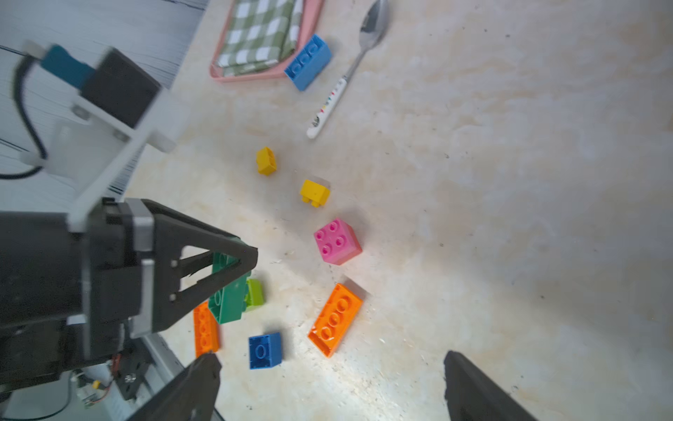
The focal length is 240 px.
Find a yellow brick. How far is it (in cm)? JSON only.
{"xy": [265, 155], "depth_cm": 32.7}
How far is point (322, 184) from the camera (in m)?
0.295
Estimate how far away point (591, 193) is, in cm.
18.4
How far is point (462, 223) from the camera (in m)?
0.219
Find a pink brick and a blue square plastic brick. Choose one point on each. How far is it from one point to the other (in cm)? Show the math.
Pink brick: at (335, 237), depth ≈ 23.2 cm
Blue square plastic brick: at (314, 56), depth ≈ 31.5 cm
Difference across the image ≈ 22.3 cm
Depth difference = 31.5 - 23.2 = 8.3 cm
Straight-line distance = √(difference across the image² + depth difference²) = √(22.3² + 8.3²) = 23.8 cm
